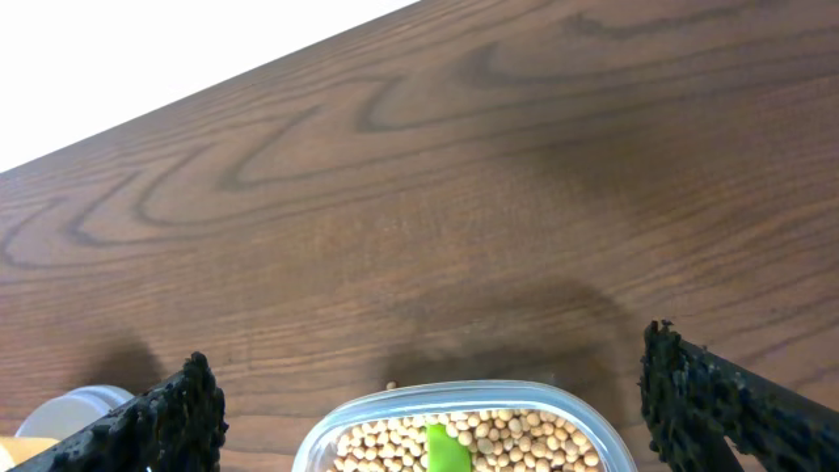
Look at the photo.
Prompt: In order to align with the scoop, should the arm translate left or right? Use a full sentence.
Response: With the gripper as reference, the scoop sits to the right.

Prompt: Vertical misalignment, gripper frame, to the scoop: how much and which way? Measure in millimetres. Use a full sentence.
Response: The end-effector-frame vertical offset from the gripper line to the scoop comes out to 118 mm down.

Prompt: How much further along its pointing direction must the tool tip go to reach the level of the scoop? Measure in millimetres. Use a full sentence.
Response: The scoop lies ahead of the gripper tips, along the gripper axis, by 78 mm.

